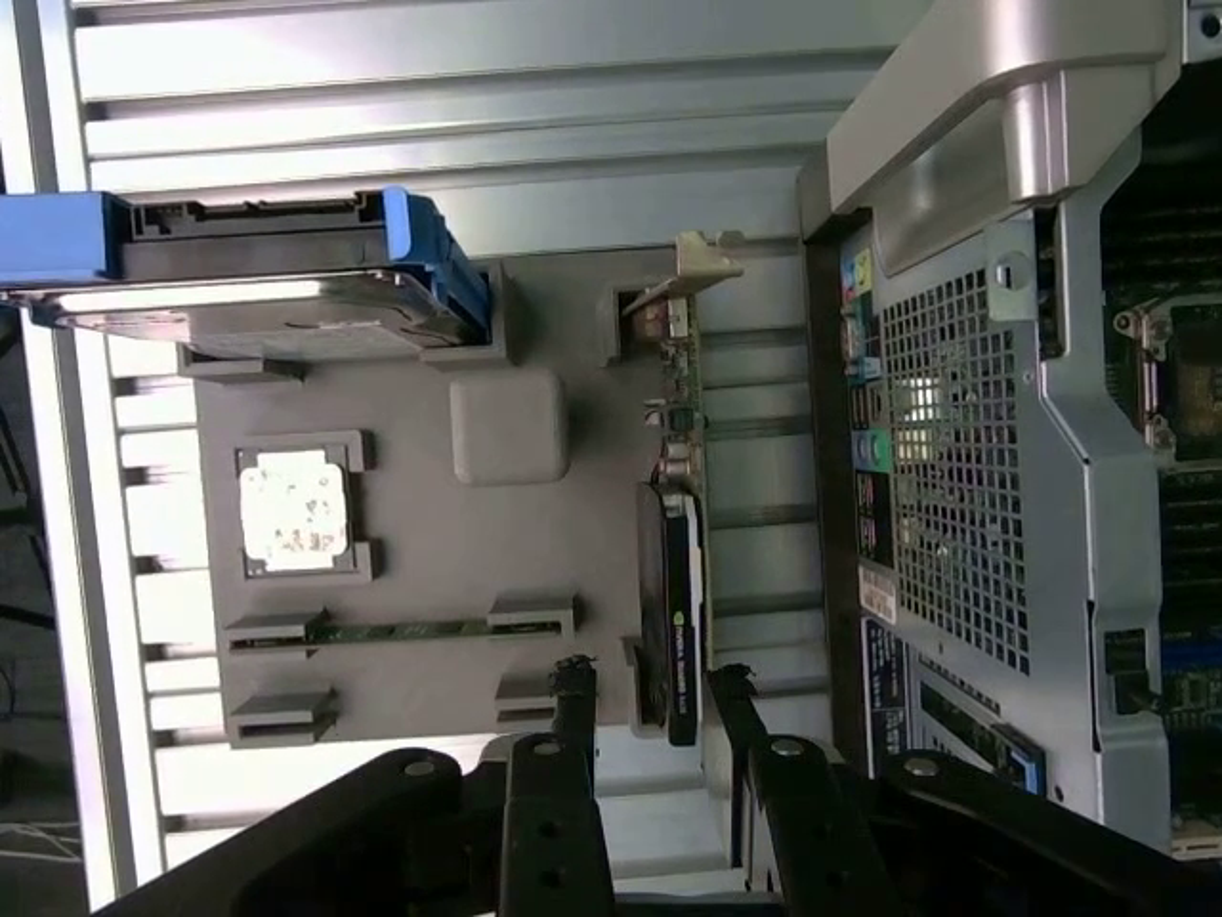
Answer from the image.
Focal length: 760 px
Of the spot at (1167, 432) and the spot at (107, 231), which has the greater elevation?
The spot at (107, 231)
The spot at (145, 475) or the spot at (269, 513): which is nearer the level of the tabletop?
The spot at (145, 475)
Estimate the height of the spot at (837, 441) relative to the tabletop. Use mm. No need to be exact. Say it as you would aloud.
Seventeen millimetres
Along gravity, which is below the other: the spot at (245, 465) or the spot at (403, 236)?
The spot at (245, 465)
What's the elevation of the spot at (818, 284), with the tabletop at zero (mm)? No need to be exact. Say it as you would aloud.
Sixteen millimetres
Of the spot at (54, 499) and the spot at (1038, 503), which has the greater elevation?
The spot at (1038, 503)
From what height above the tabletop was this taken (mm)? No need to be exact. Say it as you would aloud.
Three hundred thirty-four millimetres
